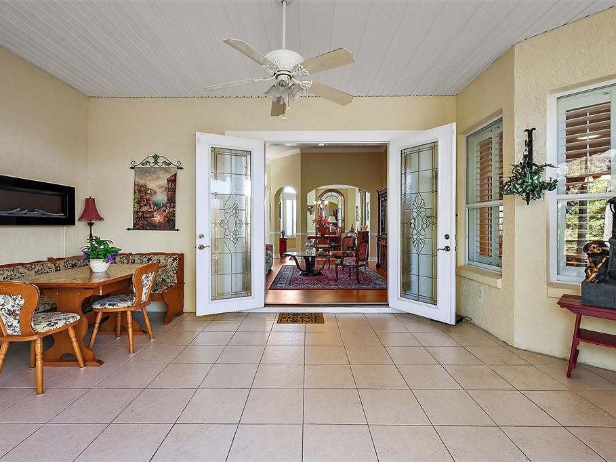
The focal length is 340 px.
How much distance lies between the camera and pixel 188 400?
7.93ft

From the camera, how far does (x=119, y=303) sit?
331 centimetres

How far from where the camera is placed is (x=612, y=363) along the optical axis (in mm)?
2932

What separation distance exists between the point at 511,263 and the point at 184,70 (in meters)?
4.12

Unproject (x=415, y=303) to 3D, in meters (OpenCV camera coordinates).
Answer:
(1.37, 0.93, 4.36)

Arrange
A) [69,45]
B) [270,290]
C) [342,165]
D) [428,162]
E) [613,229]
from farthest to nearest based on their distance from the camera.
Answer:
[342,165] → [270,290] → [428,162] → [69,45] → [613,229]

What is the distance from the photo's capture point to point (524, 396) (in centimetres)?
247

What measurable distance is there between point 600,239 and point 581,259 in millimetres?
234

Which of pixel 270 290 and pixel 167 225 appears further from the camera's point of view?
pixel 270 290

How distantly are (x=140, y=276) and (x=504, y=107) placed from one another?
409 centimetres

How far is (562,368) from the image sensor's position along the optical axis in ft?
9.74

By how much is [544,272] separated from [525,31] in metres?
2.25

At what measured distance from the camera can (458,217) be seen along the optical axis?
4.57 m

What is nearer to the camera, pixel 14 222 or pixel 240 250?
pixel 14 222

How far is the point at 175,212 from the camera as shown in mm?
4681

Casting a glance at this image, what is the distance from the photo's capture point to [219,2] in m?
2.68

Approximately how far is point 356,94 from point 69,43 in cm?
328

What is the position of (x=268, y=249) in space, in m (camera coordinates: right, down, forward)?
(-1.05, 0.48, 8.83)

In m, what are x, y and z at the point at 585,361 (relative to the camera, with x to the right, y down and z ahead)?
(2.49, 1.17, 3.07)

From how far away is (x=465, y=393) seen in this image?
8.21 ft

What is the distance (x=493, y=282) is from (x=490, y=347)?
0.69 m

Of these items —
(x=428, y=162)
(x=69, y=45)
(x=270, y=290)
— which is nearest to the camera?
(x=69, y=45)
